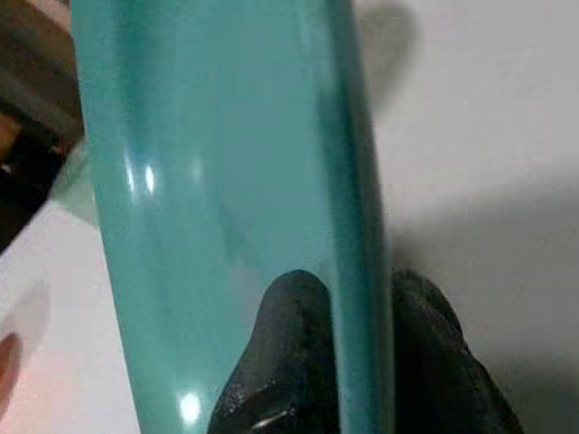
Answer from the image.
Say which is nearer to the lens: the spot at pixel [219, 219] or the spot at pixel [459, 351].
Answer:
spot at pixel [459, 351]
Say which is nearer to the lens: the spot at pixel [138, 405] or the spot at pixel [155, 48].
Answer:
spot at pixel [155, 48]
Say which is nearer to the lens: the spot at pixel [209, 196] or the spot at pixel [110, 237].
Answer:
spot at pixel [209, 196]
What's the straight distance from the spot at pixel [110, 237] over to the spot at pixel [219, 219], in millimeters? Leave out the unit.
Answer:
68
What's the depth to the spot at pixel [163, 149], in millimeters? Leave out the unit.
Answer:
196
